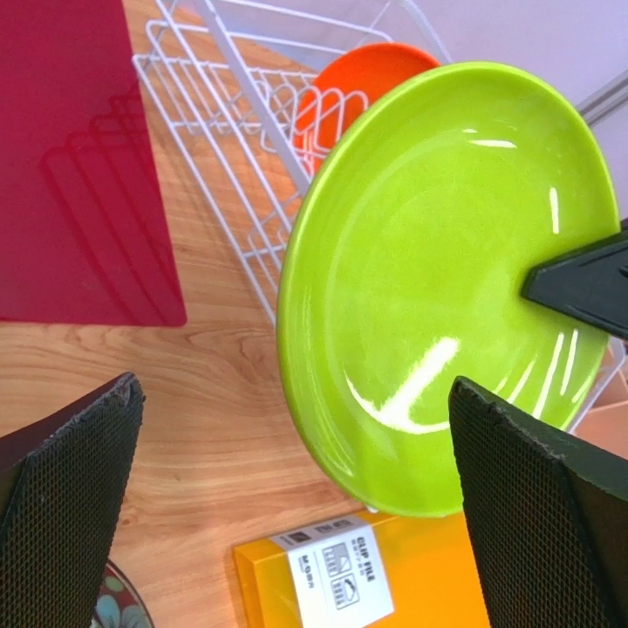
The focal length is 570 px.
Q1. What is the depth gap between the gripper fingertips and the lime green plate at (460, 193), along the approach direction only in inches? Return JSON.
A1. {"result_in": 3.0}

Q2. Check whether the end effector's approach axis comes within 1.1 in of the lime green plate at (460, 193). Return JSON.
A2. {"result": false}

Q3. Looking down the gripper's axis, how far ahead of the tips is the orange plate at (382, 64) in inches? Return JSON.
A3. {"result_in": 15.0}

